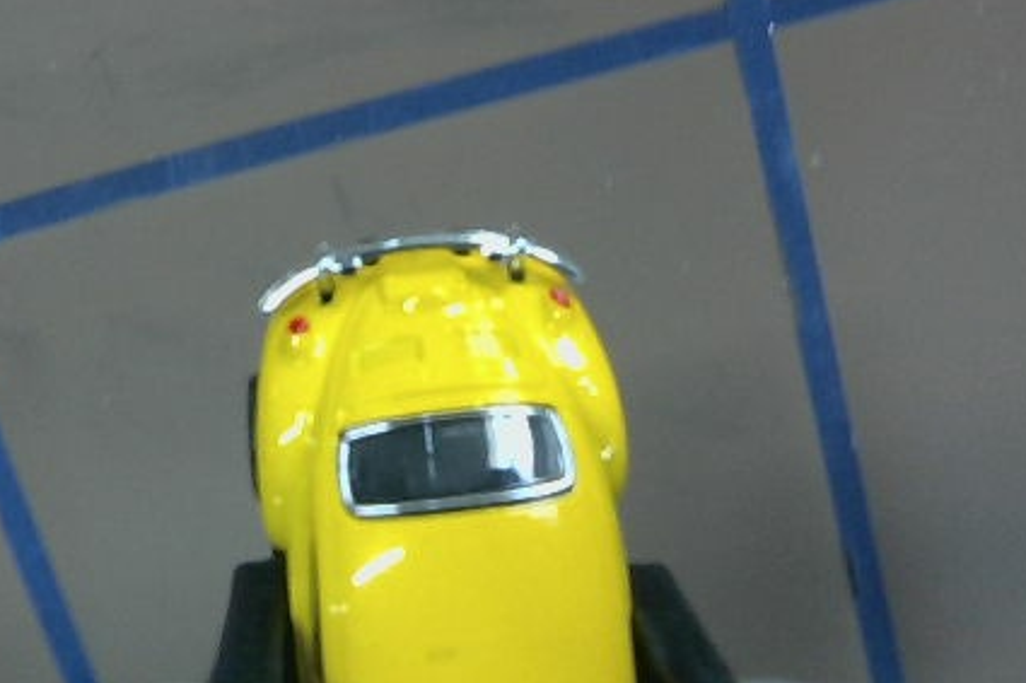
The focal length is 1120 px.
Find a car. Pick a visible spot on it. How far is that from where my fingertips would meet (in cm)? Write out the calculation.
Where the fingertips would meet: at (454, 633), depth: about 16.0 cm
Car: at (442, 433), depth: about 12.8 cm
Forward = object depth - fingertip depth = 12.8 - 16.0 = -3.2 cm
Right of the fingertips: about -0.3 cm
Down from the fingertips: about -3.5 cm
Straight-line distance = sqrt(forward^2 + right^2 + down^2) = sqrt((-3.2)^2 + (-0.3)^2 + (-3.5)^2) = 4.8 cm
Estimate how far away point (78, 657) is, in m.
0.358
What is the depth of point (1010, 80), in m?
0.309
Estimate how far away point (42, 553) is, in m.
0.349
